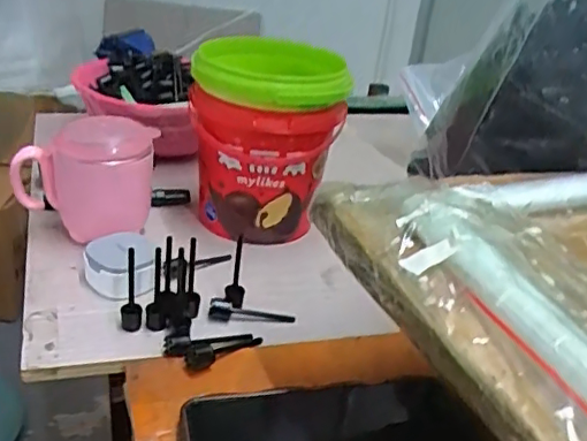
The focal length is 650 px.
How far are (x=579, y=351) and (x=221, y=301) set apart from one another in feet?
0.93

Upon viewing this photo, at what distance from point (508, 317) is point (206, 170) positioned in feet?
1.15

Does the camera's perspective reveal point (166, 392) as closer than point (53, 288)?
Yes

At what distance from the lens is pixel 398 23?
1783 millimetres

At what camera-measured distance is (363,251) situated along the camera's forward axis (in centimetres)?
32.3

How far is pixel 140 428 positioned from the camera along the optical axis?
370mm

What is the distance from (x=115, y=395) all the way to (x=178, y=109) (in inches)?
26.48

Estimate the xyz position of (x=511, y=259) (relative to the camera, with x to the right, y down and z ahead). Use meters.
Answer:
(0.095, 0.017, 0.288)

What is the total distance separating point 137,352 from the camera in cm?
43.1

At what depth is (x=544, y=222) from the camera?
0.35 metres

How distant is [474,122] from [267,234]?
0.657 feet

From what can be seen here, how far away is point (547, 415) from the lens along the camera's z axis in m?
0.22

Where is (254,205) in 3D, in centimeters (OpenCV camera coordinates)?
(-3.3, -1.3, 56.1)

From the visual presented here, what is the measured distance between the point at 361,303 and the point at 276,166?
0.428ft

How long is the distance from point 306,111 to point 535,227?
0.767ft

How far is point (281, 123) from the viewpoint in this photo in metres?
0.51

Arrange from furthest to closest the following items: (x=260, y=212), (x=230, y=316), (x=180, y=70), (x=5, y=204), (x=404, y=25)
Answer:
(x=404, y=25), (x=5, y=204), (x=180, y=70), (x=260, y=212), (x=230, y=316)

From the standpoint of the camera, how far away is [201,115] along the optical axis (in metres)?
0.54

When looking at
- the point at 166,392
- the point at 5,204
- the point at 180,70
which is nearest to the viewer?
the point at 166,392

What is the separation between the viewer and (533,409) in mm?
223

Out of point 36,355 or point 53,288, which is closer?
point 36,355

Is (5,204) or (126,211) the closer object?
(126,211)

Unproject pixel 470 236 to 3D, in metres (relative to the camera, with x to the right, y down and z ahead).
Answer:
(0.081, 0.007, 0.301)
